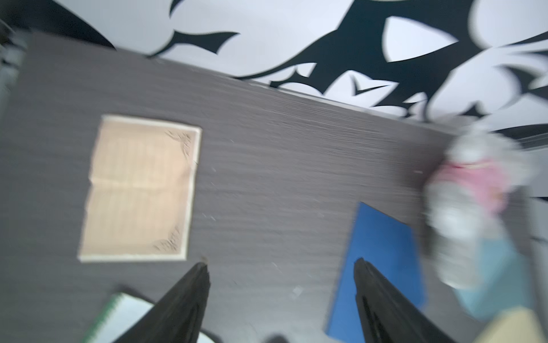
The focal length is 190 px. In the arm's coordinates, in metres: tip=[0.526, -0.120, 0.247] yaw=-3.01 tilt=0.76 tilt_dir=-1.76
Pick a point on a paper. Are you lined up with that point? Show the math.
Paper: at (147, 151)
Spot straight below the gripper: (238, 233)
Error right in the picture: about -0.141 m
Error up in the picture: about 0.114 m
Picture right, in the arm's axes = (cos(yaw), sin(yaw)) = (cos(-3.01), sin(-3.01)) = (-0.991, -0.131)
Picture up, in the arm's axes = (-sin(yaw), cos(yaw)) = (0.131, -0.991)
Move = error right * picture right + error up * picture up = -0.141 * (-0.991, -0.131) + 0.114 * (0.131, -0.991) = (0.155, -0.095) m
Goal = tip + move = (0.526, -0.120) + (0.155, -0.095) = (0.681, -0.215) m
Length of the move = sqrt(0.155^2 + (-0.095)^2) = 0.182 m
Lined up (within 0.02 m)? 0.182 >= 0.02, so no
